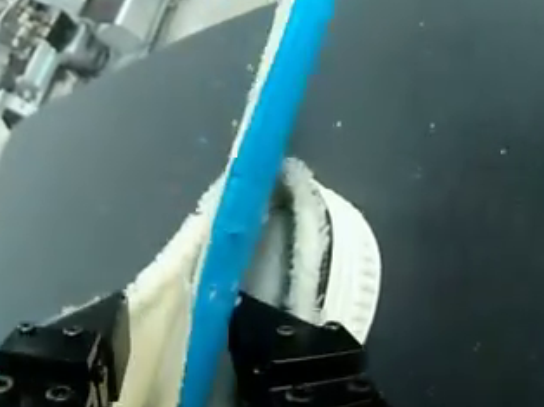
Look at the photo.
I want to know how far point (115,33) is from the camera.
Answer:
64.7 inches
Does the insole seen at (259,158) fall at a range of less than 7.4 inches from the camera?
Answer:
yes
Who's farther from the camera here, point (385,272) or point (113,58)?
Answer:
point (113,58)
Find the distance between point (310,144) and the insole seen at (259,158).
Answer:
4.2 inches
